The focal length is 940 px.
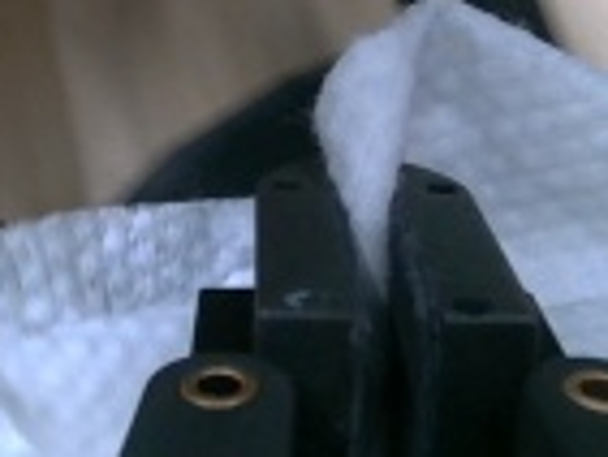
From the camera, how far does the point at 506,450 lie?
72mm

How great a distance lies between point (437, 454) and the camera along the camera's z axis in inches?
2.86

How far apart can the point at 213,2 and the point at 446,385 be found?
0.410 feet

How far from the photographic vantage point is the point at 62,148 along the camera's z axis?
0.164m

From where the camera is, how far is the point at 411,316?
77 mm

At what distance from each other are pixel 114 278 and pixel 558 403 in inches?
1.80

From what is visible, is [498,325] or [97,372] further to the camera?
[97,372]

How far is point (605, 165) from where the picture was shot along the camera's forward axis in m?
0.101

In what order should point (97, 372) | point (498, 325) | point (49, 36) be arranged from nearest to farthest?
point (498, 325) < point (97, 372) < point (49, 36)

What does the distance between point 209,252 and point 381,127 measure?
2.2 centimetres

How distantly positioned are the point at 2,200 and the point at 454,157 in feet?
0.292

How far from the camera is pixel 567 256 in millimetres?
104

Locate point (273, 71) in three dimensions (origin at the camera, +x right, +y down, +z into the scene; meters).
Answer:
(-0.006, -0.029, 0.171)

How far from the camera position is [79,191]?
0.522 feet

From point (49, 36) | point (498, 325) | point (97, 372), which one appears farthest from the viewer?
point (49, 36)

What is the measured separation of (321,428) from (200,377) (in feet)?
0.035

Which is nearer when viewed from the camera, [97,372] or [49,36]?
[97,372]

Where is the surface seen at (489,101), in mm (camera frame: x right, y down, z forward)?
(20, -14, 101)

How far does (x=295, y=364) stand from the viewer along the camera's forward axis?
7.1cm

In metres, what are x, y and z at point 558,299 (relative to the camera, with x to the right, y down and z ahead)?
(0.027, 0.007, 0.102)

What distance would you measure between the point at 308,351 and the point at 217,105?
0.337 ft

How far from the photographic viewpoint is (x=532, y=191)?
104mm
